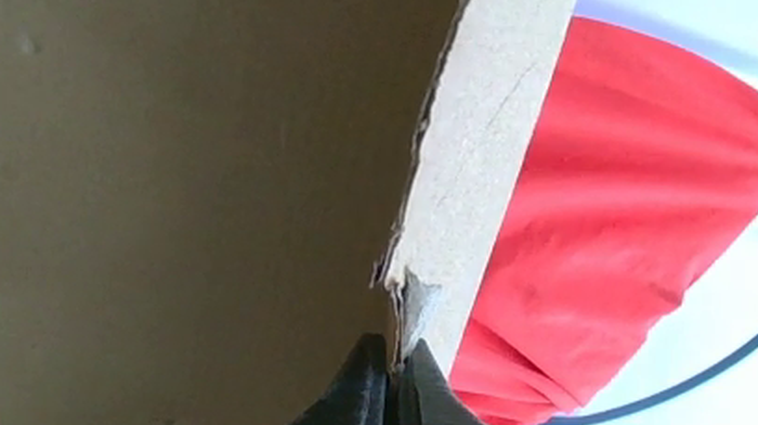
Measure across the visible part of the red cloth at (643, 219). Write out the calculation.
Real size ~ 29.1 cm
Edge pixels: (580, 406), (699, 58)
Size in pixels = sqrt((699 - 580)**2 + (406 - 58)**2) = 368 px
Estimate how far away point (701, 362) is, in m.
0.788
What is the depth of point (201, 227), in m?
0.187
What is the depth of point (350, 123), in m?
0.169
